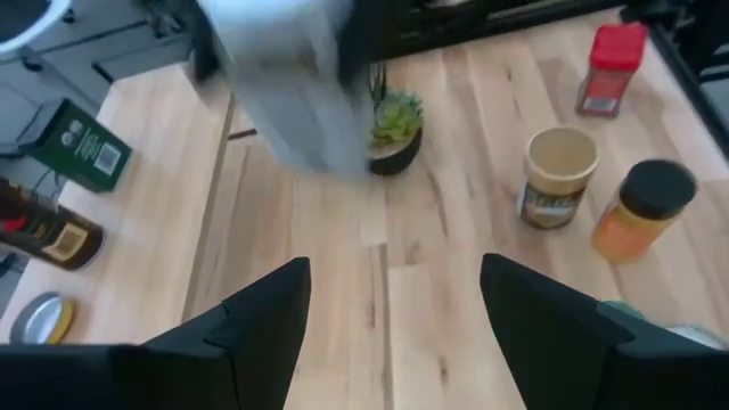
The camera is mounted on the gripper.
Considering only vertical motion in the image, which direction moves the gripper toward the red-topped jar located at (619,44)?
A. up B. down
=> A. up
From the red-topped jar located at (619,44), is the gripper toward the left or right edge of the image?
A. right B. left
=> B. left
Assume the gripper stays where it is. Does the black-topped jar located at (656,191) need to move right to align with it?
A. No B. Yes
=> A. No
